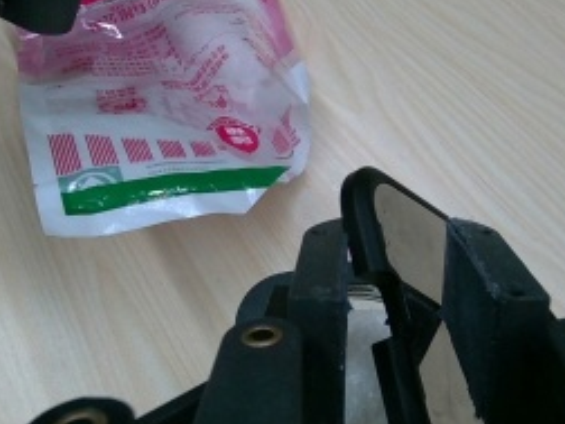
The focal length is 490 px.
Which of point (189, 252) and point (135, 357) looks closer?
point (135, 357)

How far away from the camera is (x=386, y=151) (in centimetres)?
28.8

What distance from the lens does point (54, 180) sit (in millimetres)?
192

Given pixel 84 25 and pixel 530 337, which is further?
pixel 84 25

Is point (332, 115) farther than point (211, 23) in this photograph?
Yes

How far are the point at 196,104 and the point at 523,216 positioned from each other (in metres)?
0.187

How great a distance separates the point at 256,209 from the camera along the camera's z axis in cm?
26.9

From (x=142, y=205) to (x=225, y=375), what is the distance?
0.134m

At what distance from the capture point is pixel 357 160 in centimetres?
28.4

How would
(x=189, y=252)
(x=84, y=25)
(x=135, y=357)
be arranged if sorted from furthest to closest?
(x=84, y=25) > (x=189, y=252) > (x=135, y=357)

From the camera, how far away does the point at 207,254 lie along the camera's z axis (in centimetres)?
25.6

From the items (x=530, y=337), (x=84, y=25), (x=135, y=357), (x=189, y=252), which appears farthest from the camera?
(x=84, y=25)

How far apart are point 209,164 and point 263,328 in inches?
5.70

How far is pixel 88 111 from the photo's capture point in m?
0.231

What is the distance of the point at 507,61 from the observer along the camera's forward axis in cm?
32.6

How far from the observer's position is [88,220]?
0.181 meters

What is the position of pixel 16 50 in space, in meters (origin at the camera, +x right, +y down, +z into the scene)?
(-0.161, -0.099, 0.329)

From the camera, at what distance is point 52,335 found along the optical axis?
0.238 metres

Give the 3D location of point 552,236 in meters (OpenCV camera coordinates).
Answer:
(0.153, 0.014, 0.256)

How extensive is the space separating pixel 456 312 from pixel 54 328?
0.678 feet

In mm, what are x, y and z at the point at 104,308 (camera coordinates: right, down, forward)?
(-83, 46, 244)

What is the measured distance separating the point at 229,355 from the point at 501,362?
0.133 ft

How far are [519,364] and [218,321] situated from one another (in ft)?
0.603
